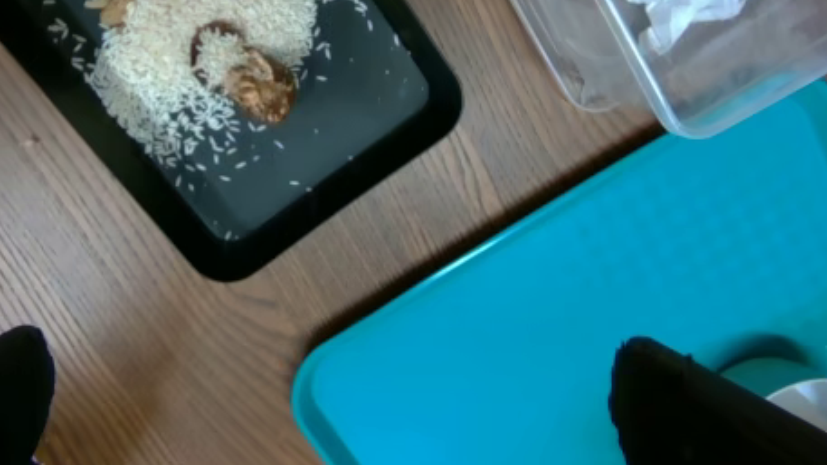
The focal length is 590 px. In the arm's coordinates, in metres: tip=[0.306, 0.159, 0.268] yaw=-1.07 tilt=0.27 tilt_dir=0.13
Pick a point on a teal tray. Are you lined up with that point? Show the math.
Teal tray: at (721, 250)
Going straight down, the gripper lands at: (290, 117)
Error right in the picture ≈ 0.299 m
Error up in the picture ≈ -0.093 m
Picture right, in the arm's axes = (cos(yaw), sin(yaw)) = (cos(-1.07), sin(-1.07)) = (0.480, -0.877)
Picture up, in the arm's axes = (-sin(yaw), cos(yaw)) = (0.877, 0.480)
Move = error right × picture right + error up × picture up = 0.299 × (0.480, -0.877) + (-0.093) × (0.877, 0.480) = (0.062, -0.307) m
New position = tip + move = (0.306, 0.159) + (0.062, -0.307) = (0.368, -0.148) m
Length of the move = √(0.062² + (-0.307)²) = 0.313 m
Lined up (within 0.02 m)? 0.313 ≥ 0.02, so no
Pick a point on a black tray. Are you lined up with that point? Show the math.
Black tray: at (375, 114)
Going straight down, the gripper lands at: (290, 117)
Error right in the picture ≈ 0.053 m
Error up in the picture ≈ 0.002 m
Picture right, in the arm's axes = (cos(yaw), sin(yaw)) = (cos(-1.07), sin(-1.07)) = (0.480, -0.877)
Picture up, in the arm's axes = (-sin(yaw), cos(yaw)) = (0.877, 0.480)
Move = error right × picture right + error up × picture up = 0.053 × (0.480, -0.877) + 0.002 × (0.877, 0.480) = (0.027, -0.046) m
New position = tip + move = (0.306, 0.159) + (0.027, -0.046) = (0.333, 0.113) m
Length of the move = √(0.027² + (-0.046)²) = 0.053 m
Lined up (within 0.02 m)? 0.053 ≥ 0.02, so no
